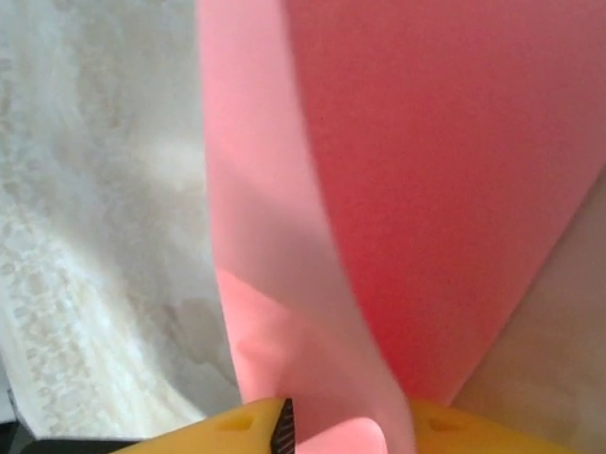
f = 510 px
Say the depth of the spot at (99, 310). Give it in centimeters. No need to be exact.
26 cm
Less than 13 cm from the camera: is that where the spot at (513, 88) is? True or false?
true
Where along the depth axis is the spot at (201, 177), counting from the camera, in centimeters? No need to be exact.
14 cm
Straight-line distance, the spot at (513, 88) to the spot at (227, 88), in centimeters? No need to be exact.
7 cm
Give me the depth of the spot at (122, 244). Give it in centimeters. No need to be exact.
20 cm
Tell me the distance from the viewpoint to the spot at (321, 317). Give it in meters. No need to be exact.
0.10 m
